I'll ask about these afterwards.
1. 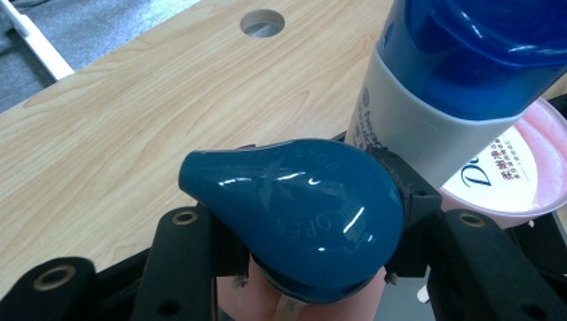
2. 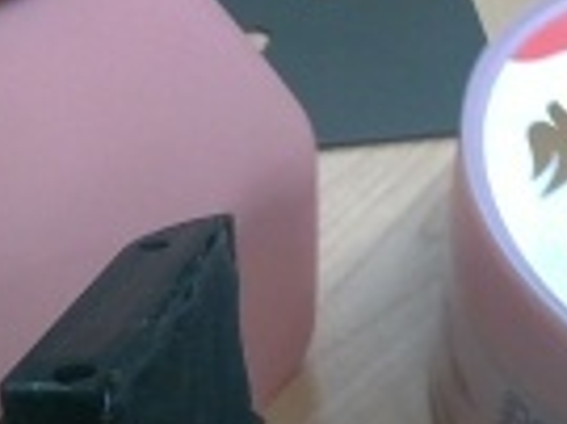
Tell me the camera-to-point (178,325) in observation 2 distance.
Looks like 8.1 centimeters.

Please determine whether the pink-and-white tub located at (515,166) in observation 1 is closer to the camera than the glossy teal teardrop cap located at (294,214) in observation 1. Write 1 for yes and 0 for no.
0

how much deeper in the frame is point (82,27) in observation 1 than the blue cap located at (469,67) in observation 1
Close to 122.9 centimeters.

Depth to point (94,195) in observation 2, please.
I'd estimate 11.1 centimeters.

